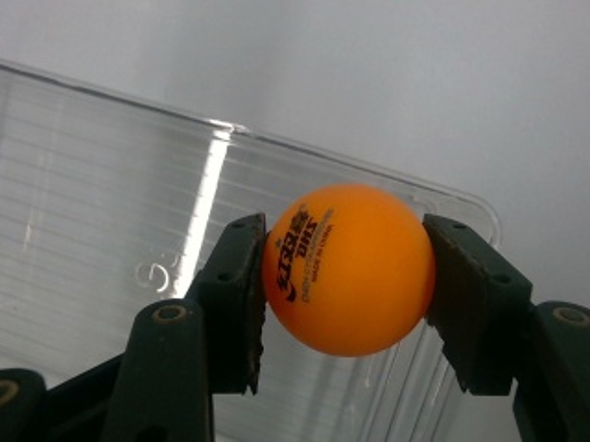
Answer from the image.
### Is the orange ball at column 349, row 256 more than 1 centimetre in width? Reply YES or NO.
YES

